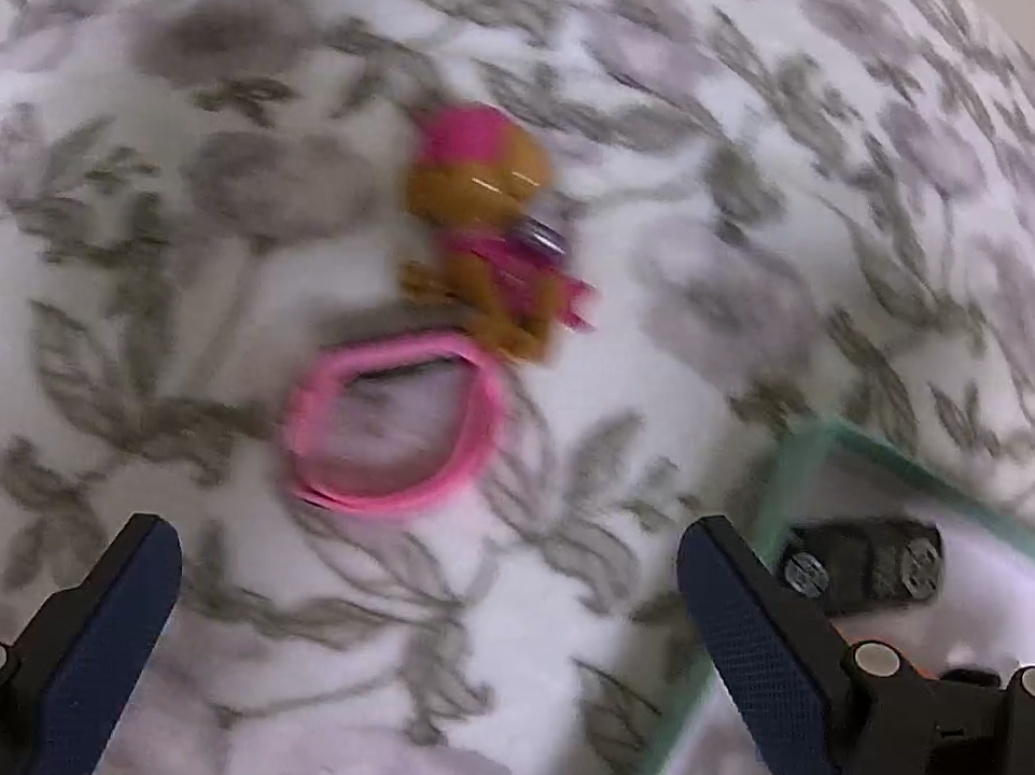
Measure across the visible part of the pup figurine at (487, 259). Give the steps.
Physical size ≈ 7.8 cm
Opposite edges: (439, 110), (519, 359)
Size in the image = √((519 - 439)² + (359 - 110)²) = 262 px
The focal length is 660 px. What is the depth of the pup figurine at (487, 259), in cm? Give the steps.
Depth = focal length × physical size / size in the image = 660 × 7.8 / 262 = 19.6 cm
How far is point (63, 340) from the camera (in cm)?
20.2
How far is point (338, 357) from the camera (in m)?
0.19
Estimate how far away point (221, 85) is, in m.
0.23
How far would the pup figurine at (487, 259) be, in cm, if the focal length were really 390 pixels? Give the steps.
Depth = focal length × physical size / size in the image = 390 × 7.8 / 262 = 11.6 cm
